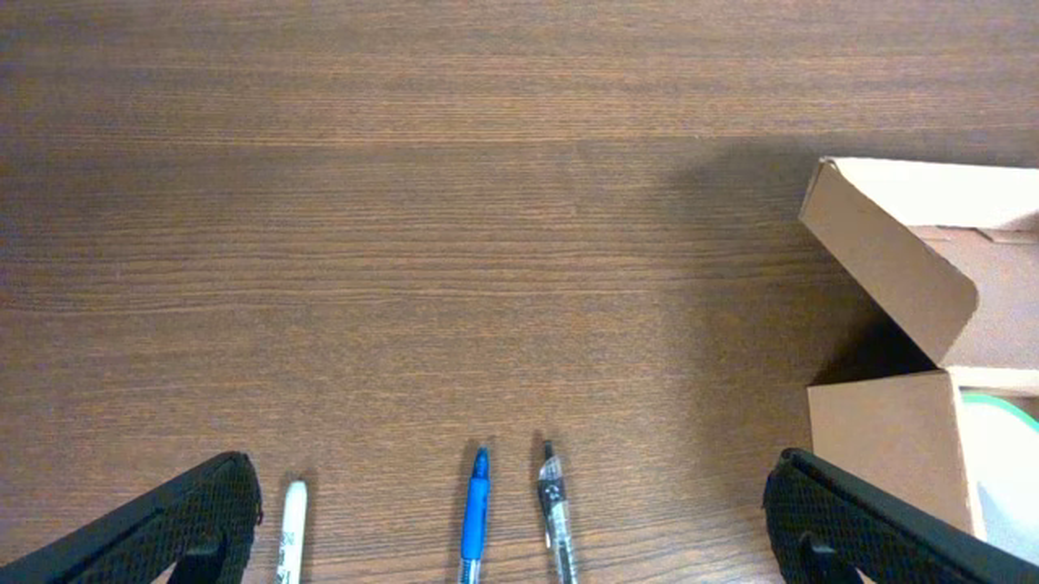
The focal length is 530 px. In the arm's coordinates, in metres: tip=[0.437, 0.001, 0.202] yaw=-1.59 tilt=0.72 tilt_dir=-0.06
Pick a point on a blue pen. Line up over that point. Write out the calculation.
Blue pen: pixel (474, 528)
Where the gripper would land: (506, 449)
Gap right in the image: about -0.016 m
Gap up in the image: about -0.040 m
Image right, in the arm's axes = (cos(yaw), sin(yaw)) = (cos(-1.59), sin(-1.59)) = (-0.019, -1.000)
Image up, in the arm's axes = (-sin(yaw), cos(yaw)) = (1.000, -0.019)
Move = gap right * image right + gap up * image up = -0.016 * (-0.019, -1.000) + (-0.040) * (1.000, -0.019) = (-0.040, 0.017) m
Target = tip + move = (0.437, 0.001) + (-0.040, 0.017) = (0.397, 0.018) m
Distance to move = sqrt((-0.040)^2 + 0.017^2) = 0.043 m
Already lined up (within 0.02 m)? 0.043 >= 0.02, so no
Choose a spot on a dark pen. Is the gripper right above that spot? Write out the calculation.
Dark pen: pixel (549, 477)
Where the gripper would land: (506, 449)
Gap right in the image: about 0.024 m
Gap up in the image: about -0.015 m
Image right, in the arm's axes = (cos(yaw), sin(yaw)) = (cos(-1.59), sin(-1.59)) = (-0.019, -1.000)
Image up, in the arm's axes = (-sin(yaw), cos(yaw)) = (1.000, -0.019)
Move = gap right * image right + gap up * image up = 0.024 * (-0.019, -1.000) + (-0.015) * (1.000, -0.019) = (-0.015, -0.024) m
Target = tip + move = (0.437, 0.001) + (-0.015, -0.024) = (0.422, -0.023) m
Distance to move = sqrt((-0.015)^2 + (-0.024)^2) = 0.028 m
Lined up (within 0.02 m)? 0.028 >= 0.02, so no
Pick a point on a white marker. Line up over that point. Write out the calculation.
White marker: pixel (289, 552)
Where the gripper would land: (506, 449)
Gap right in the image: about -0.112 m
Gap up in the image: about -0.052 m
Image right, in the arm's axes = (cos(yaw), sin(yaw)) = (cos(-1.59), sin(-1.59)) = (-0.019, -1.000)
Image up, in the arm's axes = (-sin(yaw), cos(yaw)) = (1.000, -0.019)
Move = gap right * image right + gap up * image up = -0.112 * (-0.019, -1.000) + (-0.052) * (1.000, -0.019) = (-0.050, 0.113) m
Target = tip + move = (0.437, 0.001) + (-0.050, 0.113) = (0.387, 0.114) m
Distance to move = sqrt((-0.050)^2 + 0.113^2) = 0.124 m
Already lined up (within 0.02 m)? 0.124 >= 0.02, so no
